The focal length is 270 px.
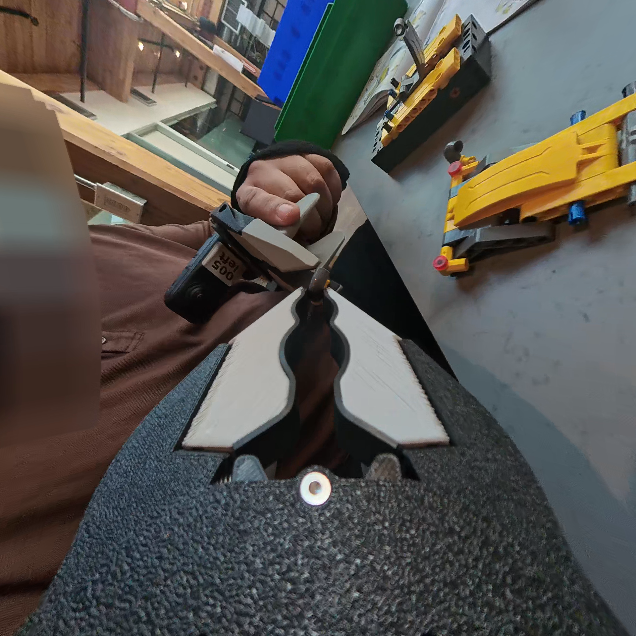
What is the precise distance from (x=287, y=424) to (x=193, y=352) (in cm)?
23.8

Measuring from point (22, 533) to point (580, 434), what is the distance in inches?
12.75

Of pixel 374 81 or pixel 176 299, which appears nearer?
pixel 176 299

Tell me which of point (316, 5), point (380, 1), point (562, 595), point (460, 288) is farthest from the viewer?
point (316, 5)

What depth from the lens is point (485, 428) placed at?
2.67 inches

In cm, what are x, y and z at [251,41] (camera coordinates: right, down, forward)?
(-115.4, -483.1, 465.8)

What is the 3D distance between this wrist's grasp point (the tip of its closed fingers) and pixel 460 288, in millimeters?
83

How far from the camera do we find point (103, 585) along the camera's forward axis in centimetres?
4.0

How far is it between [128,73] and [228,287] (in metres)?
5.682

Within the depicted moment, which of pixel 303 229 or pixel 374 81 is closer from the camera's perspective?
pixel 303 229

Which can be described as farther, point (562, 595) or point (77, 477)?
point (77, 477)

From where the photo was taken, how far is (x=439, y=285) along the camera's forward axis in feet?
0.554

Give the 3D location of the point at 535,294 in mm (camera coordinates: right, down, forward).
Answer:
(98, -10, 120)

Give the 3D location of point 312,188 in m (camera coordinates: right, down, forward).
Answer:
(-0.004, -0.103, 0.213)

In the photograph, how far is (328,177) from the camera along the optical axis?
0.223 meters

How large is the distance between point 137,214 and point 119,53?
16.331 feet

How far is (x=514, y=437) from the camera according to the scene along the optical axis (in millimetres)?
108

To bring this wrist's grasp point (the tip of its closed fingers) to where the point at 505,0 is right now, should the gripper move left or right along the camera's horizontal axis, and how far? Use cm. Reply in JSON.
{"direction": "right", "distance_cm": 14.9}

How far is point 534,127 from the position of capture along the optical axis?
0.496ft

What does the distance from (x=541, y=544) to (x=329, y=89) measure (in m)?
0.611

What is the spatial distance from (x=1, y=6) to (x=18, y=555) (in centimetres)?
485.3

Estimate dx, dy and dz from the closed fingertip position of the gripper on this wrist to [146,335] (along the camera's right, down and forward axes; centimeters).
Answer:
(-17.5, 3.2, 12.1)

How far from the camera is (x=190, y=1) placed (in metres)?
4.515

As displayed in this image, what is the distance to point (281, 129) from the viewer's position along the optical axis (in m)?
0.490

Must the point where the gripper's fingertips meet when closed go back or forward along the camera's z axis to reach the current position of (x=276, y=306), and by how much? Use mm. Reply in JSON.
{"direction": "back", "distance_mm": 37}

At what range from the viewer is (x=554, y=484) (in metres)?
0.093

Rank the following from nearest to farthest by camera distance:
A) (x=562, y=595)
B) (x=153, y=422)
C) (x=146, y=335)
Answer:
1. (x=562, y=595)
2. (x=153, y=422)
3. (x=146, y=335)
